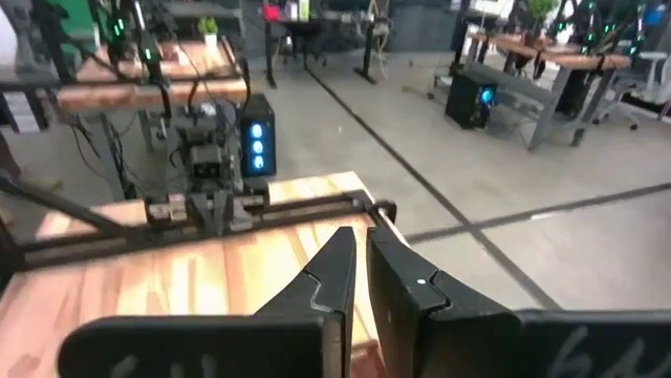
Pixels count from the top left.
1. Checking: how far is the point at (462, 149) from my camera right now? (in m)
Approximately 3.081 metres.
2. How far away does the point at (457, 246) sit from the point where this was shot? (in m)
It's about 1.993 metres away.
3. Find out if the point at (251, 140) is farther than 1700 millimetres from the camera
Yes.
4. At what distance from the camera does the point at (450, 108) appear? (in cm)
Estimated at 378.4 centimetres.
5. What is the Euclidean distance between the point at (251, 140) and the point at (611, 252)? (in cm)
The distance is about 234.6 centimetres.
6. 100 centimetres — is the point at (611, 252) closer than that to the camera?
No.
